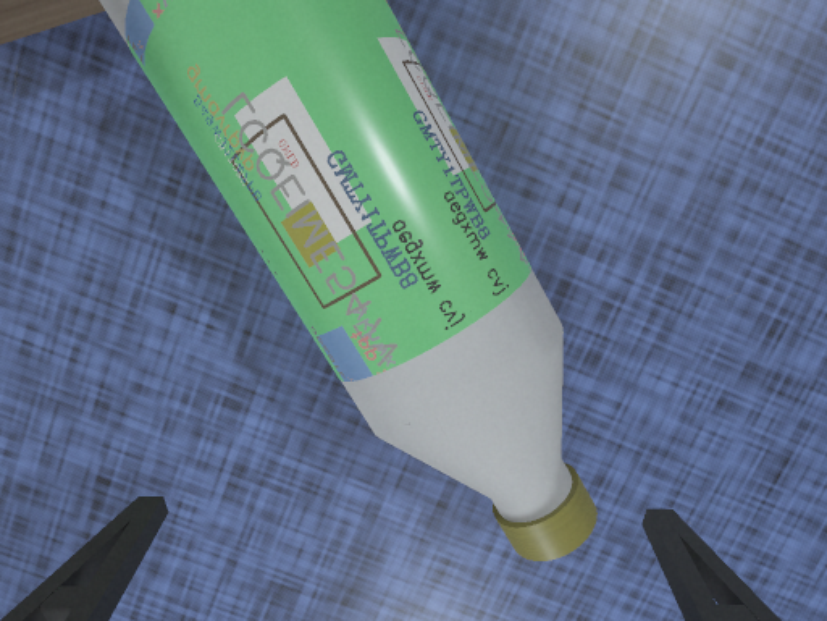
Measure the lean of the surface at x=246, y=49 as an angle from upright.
84°

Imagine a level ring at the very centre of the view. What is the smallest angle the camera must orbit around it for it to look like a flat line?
80°

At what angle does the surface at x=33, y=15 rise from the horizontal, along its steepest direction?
90°

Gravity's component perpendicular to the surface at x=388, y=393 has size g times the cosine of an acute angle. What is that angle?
33°

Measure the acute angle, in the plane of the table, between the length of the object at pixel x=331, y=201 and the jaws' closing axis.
59°

